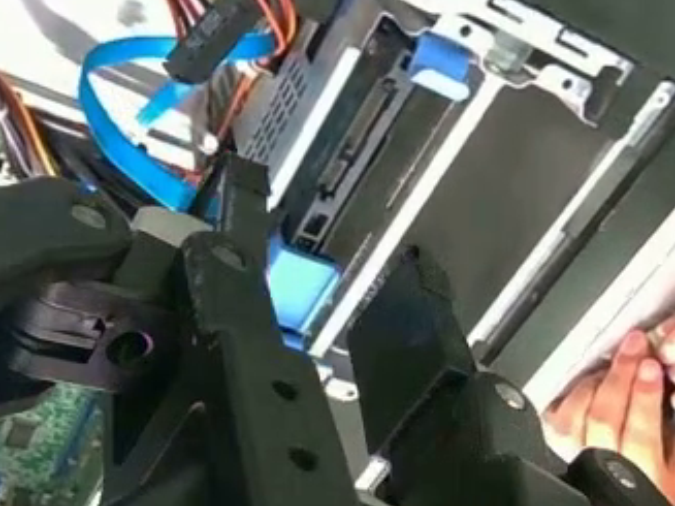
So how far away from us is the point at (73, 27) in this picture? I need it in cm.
35.4 centimetres
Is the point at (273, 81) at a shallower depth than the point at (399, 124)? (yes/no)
No
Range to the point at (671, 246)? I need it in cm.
50.1 centimetres
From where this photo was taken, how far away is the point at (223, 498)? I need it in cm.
7.9 centimetres
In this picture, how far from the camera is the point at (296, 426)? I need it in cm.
8.7 centimetres
